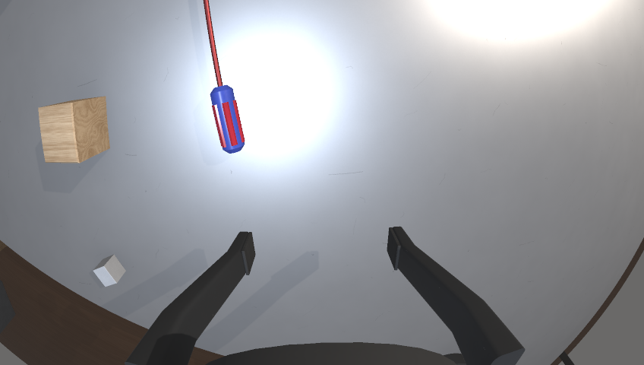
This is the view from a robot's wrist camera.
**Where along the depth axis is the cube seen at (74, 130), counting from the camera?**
approx. 12.2 centimeters

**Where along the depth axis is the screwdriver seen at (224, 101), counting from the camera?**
approx. 14.9 centimeters

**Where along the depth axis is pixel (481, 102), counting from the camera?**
approx. 17.3 centimeters

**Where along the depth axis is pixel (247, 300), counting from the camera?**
approx. 21.9 centimeters

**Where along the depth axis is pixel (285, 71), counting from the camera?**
approx. 15.9 centimeters

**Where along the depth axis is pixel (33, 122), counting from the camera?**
approx. 14.8 centimeters

